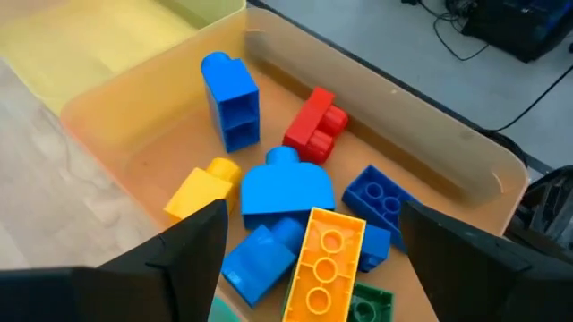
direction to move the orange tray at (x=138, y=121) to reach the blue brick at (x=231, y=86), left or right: right
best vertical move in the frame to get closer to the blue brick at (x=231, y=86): up
